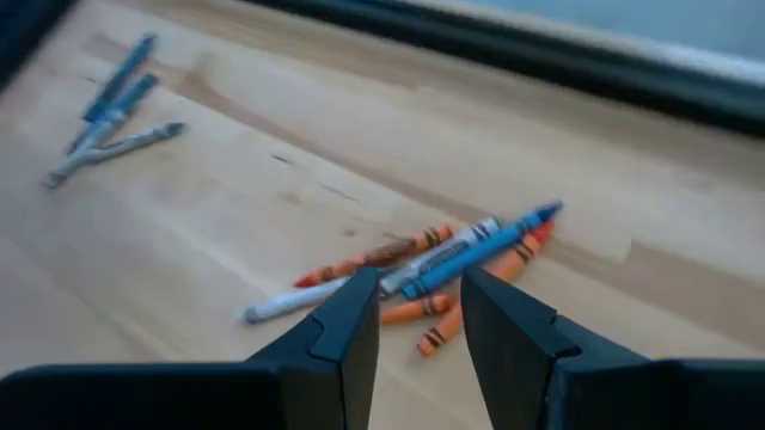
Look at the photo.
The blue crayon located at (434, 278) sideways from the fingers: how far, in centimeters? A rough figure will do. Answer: That's 1 cm to the right.
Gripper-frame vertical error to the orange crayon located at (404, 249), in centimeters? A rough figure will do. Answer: The up/down offset of the orange crayon located at (404, 249) from the tool axis, in the tool frame, is 3 cm down.
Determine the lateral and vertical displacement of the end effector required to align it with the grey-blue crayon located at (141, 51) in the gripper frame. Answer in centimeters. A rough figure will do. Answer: The gripper should go 22 cm to the left and 7 cm up.
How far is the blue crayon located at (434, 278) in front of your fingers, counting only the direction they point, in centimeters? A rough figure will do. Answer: The blue crayon located at (434, 278): 8 cm.
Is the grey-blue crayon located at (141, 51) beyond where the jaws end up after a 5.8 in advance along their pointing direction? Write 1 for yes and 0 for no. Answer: 1
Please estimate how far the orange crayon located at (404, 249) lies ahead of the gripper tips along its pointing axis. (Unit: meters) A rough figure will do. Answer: Around 0.09 m to go.
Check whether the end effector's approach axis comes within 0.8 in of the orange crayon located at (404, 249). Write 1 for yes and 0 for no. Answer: 0
